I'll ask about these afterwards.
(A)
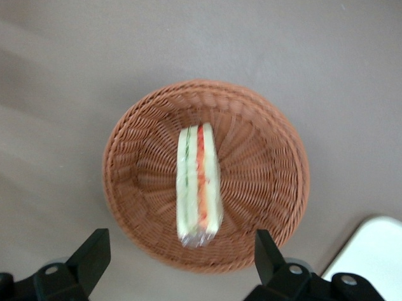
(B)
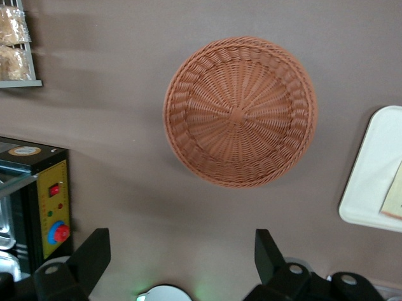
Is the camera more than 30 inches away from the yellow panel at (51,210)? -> Nope.
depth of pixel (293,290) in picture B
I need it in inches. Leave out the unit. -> 3.5
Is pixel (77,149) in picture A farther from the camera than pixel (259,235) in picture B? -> Yep.
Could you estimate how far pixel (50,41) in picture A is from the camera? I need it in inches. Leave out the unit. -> 14.5
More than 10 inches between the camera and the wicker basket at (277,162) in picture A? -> Yep.
